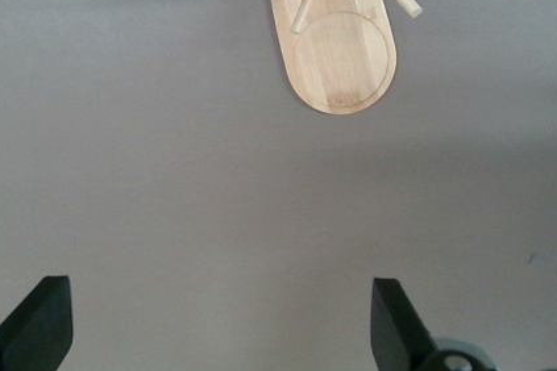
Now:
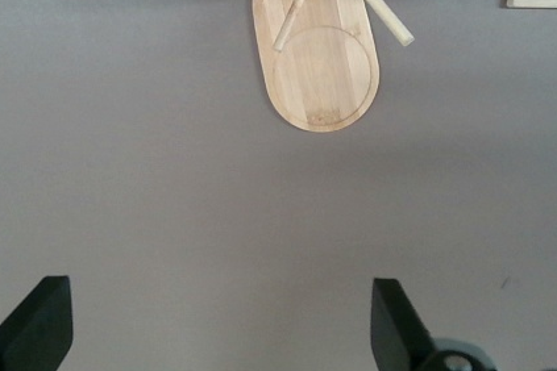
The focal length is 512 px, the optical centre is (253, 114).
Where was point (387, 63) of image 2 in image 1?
[404, 44]
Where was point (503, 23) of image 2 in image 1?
[518, 0]
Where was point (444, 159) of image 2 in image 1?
[464, 137]
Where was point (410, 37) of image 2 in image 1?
[418, 8]
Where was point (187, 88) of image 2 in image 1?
[212, 77]
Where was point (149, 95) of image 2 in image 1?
[176, 85]
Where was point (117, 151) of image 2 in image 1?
[148, 140]
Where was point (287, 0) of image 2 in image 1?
out of view
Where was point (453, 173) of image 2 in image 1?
[474, 150]
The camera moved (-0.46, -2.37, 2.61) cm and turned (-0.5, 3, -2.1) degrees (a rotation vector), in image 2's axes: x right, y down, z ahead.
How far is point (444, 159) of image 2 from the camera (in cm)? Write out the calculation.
Same point in image 1: (464, 137)
Lens distortion: small
Without the rotation = (464, 137) rotated by (0.5, -3, 2.1) degrees = (432, 139)
Disparity in y = 139 − 159 = -20 px
Pixels from centre = 139 − 114 = 25 px
Depth = (focal length × move down − pixels from centre × move ahead) / disparity = (512 × (-2.37) − 25 × 2.61) / (-20) = (-1213.44 − 65.25) / (-20) = -1278.69 / (-20) = 63.9 cm
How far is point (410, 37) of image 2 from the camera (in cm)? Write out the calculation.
Same point in image 1: (418, 8)
Lens distortion: small
Without the rotation = (418, 8) rotated by (0.5, -3, 2.1) degrees = (393, 11)
Disparity in y = 11 − 37 = -26 px
Pixels from centre = 11 − 114 = -103 px
Depth = (focal length × move down − pixels from centre × move ahead) / disparity = (512 × (-2.37) − (-103) × 2.61) / (-26) = (-1213.44 − (-268.83)) / (-26) = -944.61 / (-26) = 36.3 cm
